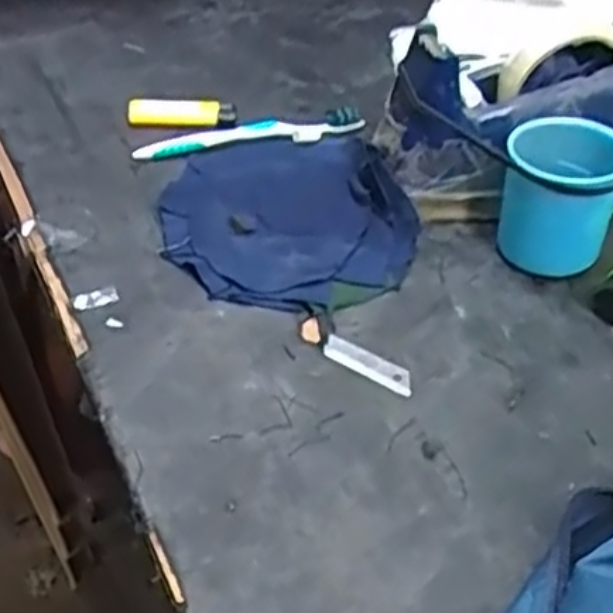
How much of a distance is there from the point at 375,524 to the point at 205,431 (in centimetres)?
10.5

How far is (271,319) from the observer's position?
21.82 inches

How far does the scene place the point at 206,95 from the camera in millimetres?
714

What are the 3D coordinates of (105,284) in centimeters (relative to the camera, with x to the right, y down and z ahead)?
(-12.6, -1.4, 56.2)

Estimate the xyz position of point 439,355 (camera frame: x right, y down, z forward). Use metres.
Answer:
(0.081, 0.030, 0.550)

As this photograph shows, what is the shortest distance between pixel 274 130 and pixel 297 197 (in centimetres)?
8.0

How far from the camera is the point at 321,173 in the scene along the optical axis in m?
0.660

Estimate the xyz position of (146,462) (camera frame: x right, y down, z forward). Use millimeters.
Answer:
(-85, 83, 469)

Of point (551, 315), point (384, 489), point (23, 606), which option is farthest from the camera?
point (23, 606)

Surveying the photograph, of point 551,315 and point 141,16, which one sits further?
point 141,16

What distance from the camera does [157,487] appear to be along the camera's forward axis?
18.11 inches

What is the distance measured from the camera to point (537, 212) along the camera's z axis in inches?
23.09

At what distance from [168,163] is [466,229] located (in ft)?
0.716

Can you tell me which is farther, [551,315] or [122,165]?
[122,165]

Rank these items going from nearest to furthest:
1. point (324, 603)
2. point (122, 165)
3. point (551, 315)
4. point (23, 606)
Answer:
point (324, 603)
point (551, 315)
point (122, 165)
point (23, 606)

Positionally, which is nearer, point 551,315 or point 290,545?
point 290,545

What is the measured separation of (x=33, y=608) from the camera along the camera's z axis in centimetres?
124.4

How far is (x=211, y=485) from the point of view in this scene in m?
0.465

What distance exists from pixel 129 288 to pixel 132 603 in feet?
2.681

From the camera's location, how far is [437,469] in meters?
0.486

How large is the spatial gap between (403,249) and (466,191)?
0.062 metres

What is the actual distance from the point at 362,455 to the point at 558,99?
28.1 cm

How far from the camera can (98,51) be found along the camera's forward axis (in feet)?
2.420
